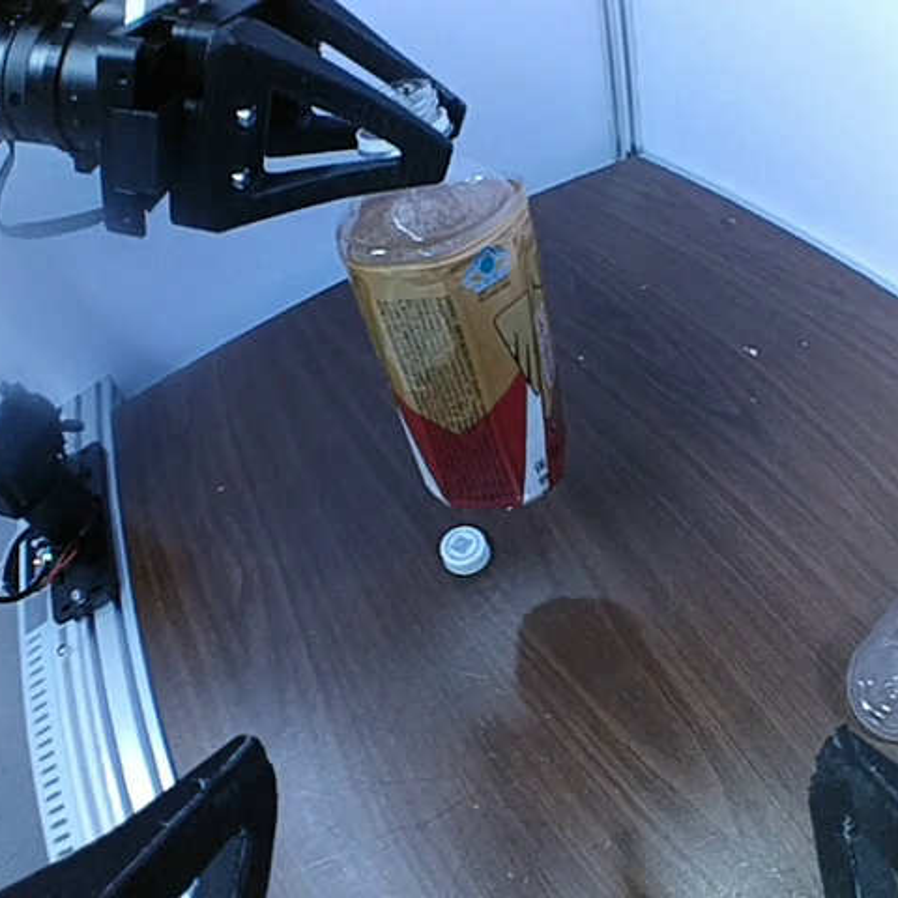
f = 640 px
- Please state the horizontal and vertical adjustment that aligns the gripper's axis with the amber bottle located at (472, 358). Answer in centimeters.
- You'd move 2.4 cm to the left and 2.7 cm up.
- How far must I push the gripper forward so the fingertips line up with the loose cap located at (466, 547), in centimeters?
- 27.9 cm more.
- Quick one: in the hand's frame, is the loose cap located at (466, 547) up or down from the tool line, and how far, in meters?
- For the arm to point straight at the loose cap located at (466, 547), its up/down shift in the gripper frame is 0.133 m down.
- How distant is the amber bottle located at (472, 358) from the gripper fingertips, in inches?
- Something like 6.1 in.
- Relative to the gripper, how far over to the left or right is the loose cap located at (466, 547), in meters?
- From here, 0.046 m to the left.
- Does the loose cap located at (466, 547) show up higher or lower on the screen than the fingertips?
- The loose cap located at (466, 547) is higher in the picture.
